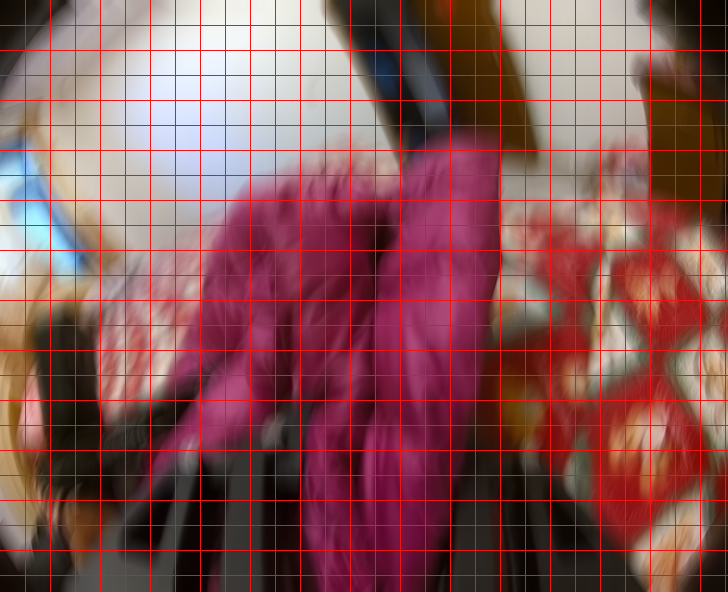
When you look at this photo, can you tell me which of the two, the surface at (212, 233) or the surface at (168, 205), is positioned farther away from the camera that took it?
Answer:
The surface at (168, 205)
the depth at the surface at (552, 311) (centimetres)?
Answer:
16.0 centimetres
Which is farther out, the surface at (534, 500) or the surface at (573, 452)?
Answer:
The surface at (573, 452)
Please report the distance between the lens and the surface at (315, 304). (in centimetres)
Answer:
8.8 centimetres
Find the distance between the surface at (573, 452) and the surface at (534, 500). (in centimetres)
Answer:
9.4 centimetres
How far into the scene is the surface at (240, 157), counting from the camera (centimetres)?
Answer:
182.3 centimetres
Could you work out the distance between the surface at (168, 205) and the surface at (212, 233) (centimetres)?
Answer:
145.7 centimetres
